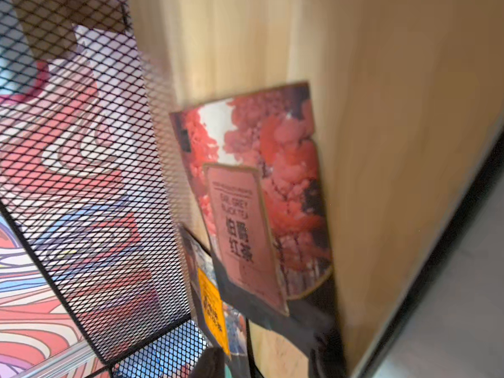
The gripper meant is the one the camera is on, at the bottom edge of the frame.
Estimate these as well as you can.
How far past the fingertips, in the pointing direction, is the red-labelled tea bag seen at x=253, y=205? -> roughly 28 millimeters
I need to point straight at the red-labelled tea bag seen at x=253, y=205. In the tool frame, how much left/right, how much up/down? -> left: 8 millimeters; up: 42 millimeters
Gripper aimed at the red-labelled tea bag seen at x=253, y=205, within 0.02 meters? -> nope
